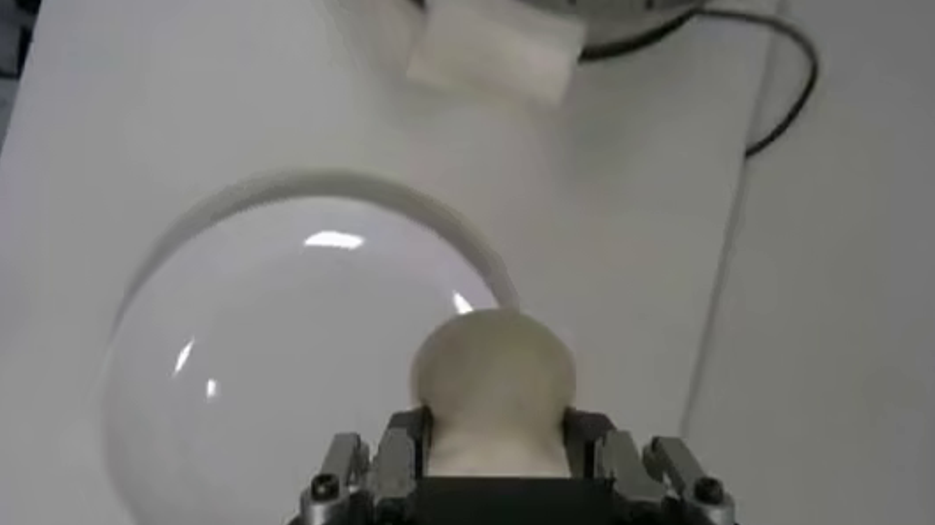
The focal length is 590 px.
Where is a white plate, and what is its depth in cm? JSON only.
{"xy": [299, 283], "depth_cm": 45.4}
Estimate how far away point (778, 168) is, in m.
0.553
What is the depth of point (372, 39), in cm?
46.9
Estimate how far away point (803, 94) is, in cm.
55.2
